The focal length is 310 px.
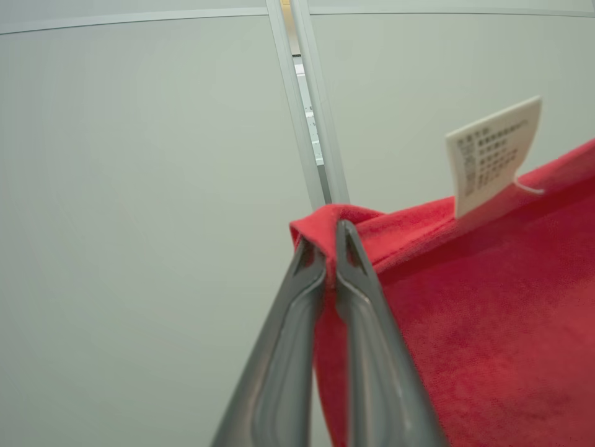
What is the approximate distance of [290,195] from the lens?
63.4 cm

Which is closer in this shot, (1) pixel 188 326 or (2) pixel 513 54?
(1) pixel 188 326

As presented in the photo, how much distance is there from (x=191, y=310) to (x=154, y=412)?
19.1cm

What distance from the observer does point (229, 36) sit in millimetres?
621

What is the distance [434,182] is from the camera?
68.8 centimetres

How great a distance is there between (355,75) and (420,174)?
0.891 feet

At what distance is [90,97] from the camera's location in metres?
0.573

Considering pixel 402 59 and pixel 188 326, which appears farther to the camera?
pixel 402 59

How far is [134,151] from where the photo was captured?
58.4 cm

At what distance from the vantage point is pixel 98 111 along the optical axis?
57.5 centimetres

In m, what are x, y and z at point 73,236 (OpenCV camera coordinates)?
(-0.400, 0.022, 0.560)

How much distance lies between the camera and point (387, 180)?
2.185 feet

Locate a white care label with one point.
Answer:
(494, 161)

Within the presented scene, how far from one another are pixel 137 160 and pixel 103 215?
11.7 centimetres

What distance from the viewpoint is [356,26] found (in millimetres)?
669

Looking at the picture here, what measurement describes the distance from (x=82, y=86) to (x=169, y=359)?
534mm

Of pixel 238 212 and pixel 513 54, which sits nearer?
pixel 238 212

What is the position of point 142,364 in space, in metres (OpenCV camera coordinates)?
(-0.281, 0.256, 0.572)
